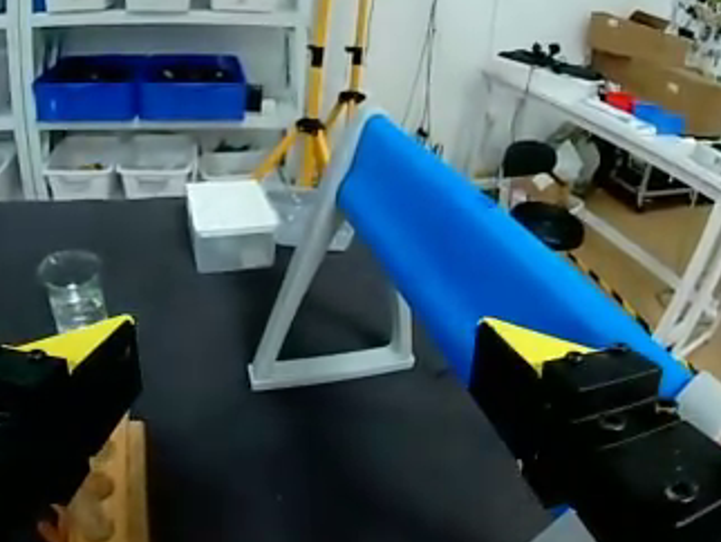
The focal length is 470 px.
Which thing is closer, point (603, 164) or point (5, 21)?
point (5, 21)

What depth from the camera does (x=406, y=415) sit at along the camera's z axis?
1.431 ft

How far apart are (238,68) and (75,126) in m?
0.760

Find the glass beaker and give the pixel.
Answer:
[72,285]

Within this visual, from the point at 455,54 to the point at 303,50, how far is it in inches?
38.03

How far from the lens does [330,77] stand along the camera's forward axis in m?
2.257

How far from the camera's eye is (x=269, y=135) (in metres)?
2.222

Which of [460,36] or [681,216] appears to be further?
[681,216]

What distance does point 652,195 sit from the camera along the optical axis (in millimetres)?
2782

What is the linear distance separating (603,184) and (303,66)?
2317 millimetres

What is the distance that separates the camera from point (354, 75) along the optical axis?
1922 millimetres

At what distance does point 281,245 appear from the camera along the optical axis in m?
0.646

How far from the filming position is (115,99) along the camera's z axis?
1474 mm

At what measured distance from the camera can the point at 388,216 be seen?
27.6 cm

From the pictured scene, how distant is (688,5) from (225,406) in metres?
4.570

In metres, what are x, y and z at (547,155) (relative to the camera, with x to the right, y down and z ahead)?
(0.765, -0.430, 1.771)

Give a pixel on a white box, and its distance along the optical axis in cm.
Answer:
[236, 222], 55.9 cm

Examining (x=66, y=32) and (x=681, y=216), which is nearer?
(x=66, y=32)

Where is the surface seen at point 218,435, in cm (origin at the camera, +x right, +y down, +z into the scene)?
(-11.8, 15.0, 38.7)
